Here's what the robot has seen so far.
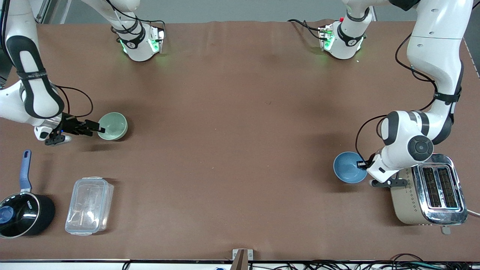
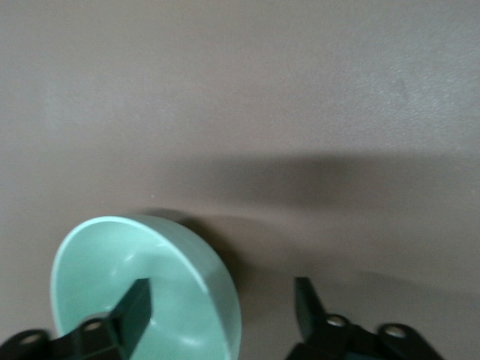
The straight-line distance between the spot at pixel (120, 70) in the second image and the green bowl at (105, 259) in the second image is 14 centimeters.
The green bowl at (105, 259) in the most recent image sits 21 centimeters from the camera.
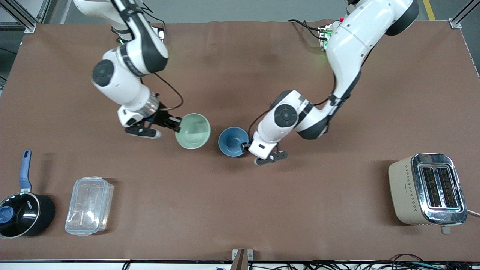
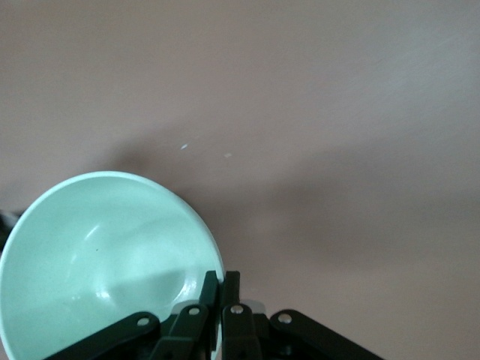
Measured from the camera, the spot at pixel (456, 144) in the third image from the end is 14 centimeters away.
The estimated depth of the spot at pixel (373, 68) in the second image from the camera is 15 centimeters.
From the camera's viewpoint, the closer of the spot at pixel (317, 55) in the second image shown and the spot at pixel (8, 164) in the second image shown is the spot at pixel (317, 55) in the second image shown.
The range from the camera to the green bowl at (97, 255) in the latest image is 20 centimeters.
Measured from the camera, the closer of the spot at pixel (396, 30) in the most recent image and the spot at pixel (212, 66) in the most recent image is the spot at pixel (396, 30) in the most recent image.
